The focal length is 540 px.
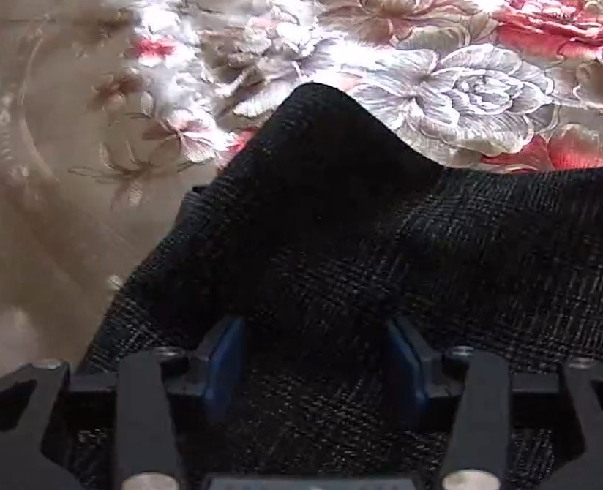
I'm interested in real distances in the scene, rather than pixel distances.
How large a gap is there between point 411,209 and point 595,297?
0.07m

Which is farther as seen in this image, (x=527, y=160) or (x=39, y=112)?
(x=39, y=112)

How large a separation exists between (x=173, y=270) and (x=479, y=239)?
0.311 feet

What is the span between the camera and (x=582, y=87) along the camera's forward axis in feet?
0.89

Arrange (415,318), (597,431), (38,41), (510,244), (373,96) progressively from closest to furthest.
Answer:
1. (597,431)
2. (415,318)
3. (510,244)
4. (373,96)
5. (38,41)

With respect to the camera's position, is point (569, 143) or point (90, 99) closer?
point (569, 143)

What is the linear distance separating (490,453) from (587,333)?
0.10m

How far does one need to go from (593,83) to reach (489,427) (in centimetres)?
27.4

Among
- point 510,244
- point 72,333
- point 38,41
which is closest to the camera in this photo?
point 510,244

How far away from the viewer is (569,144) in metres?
0.25

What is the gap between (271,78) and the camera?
310mm

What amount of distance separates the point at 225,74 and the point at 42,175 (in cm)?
12.6

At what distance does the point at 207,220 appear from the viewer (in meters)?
0.17

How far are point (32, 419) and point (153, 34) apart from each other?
33.9 centimetres

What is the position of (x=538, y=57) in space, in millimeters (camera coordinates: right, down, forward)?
(143, -110, 290)

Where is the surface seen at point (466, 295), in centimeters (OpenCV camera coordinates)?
(4.7, 1.5, 15.1)

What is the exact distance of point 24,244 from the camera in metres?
0.26

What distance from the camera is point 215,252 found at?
6.47 inches

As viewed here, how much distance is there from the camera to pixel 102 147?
28.8 cm

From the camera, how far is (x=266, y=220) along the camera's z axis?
6.71 inches

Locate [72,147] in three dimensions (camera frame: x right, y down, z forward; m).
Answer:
(-0.133, -0.055, 0.293)

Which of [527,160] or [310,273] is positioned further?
[527,160]

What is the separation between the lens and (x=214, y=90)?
0.31m
